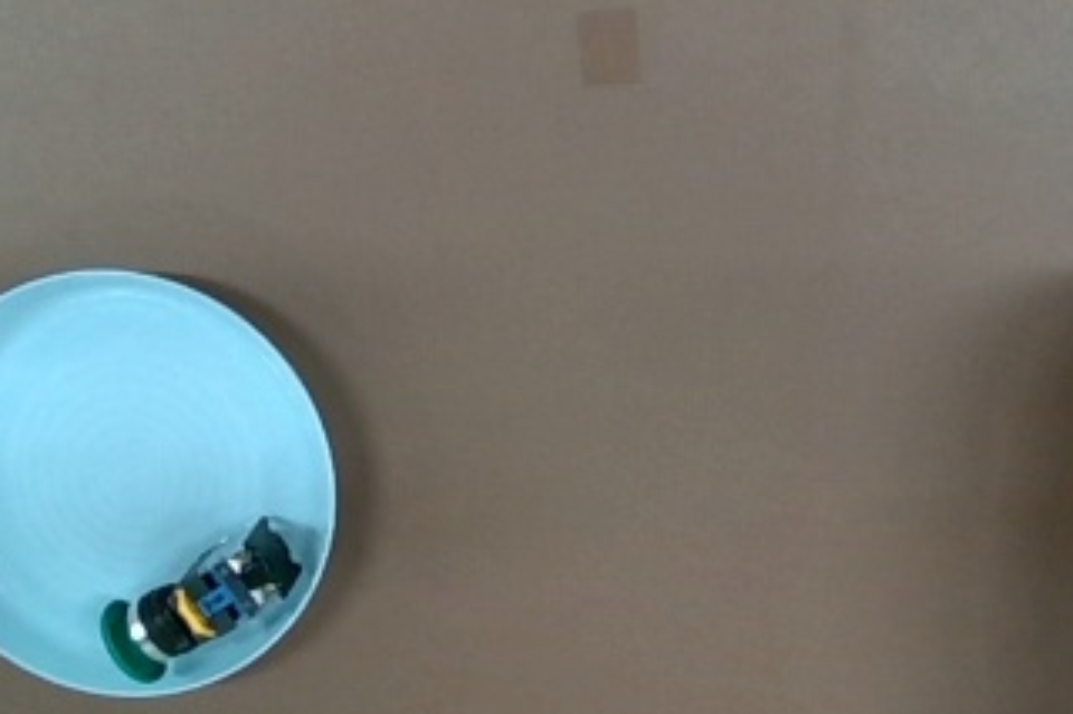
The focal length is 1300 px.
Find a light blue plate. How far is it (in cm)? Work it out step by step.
Location: (102, 427)
Opposite edges: (117, 273), (117, 695)
Apparent size = 695 - 273 = 422 px
True size: about 18.1 cm
Depth = focal length * true size / apparent size = 1300 * 18.1 / 422 = 55.8 cm
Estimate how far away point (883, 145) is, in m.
0.524
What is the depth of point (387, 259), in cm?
54.1
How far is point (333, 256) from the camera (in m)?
0.542
